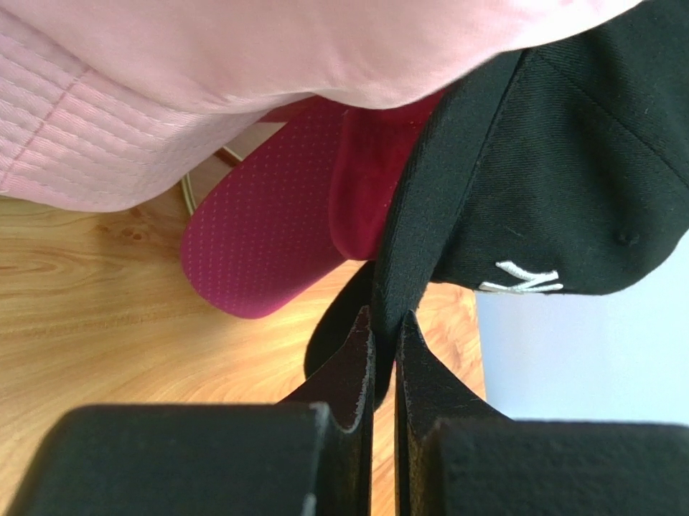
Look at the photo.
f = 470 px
From this vantage point, how far off is the surface at column 504, row 216? Answer in meters. Digits only.
Answer: 0.16
Checking: how far is the surface at column 191, row 289 from my camera right now? Answer in meters. Digits only.
Answer: 0.25
the depth at the surface at column 672, row 266? Answer in meters. Digits only.
Answer: 0.71
What's the distance to the surface at column 220, row 153 from the camera position? Answer in meters. Digits only.
Answer: 0.28
